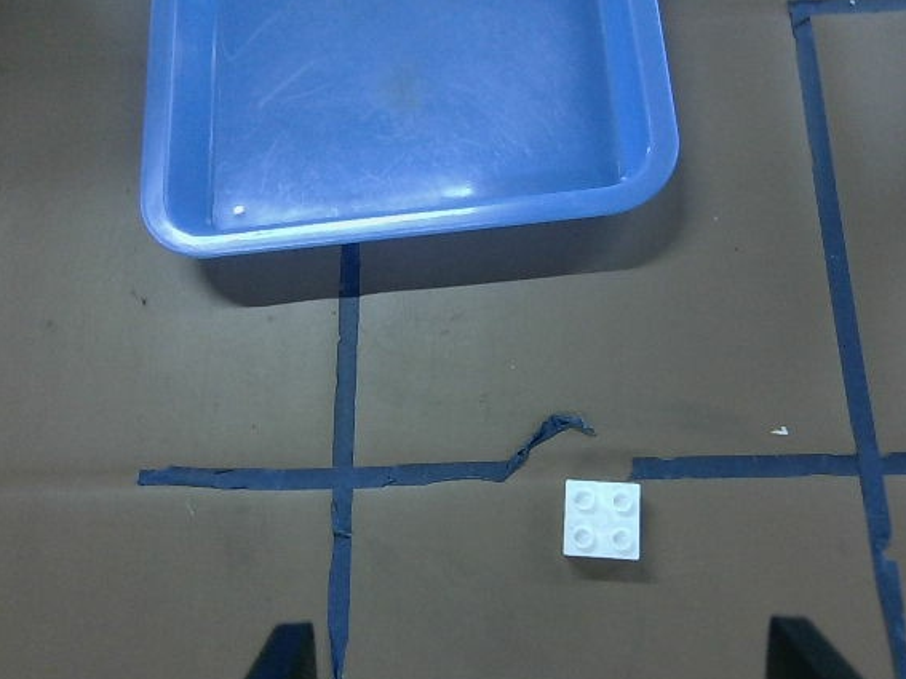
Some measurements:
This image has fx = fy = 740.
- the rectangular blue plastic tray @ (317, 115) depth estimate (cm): 40.4
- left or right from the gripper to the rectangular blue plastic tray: left
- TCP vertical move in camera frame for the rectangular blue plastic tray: up
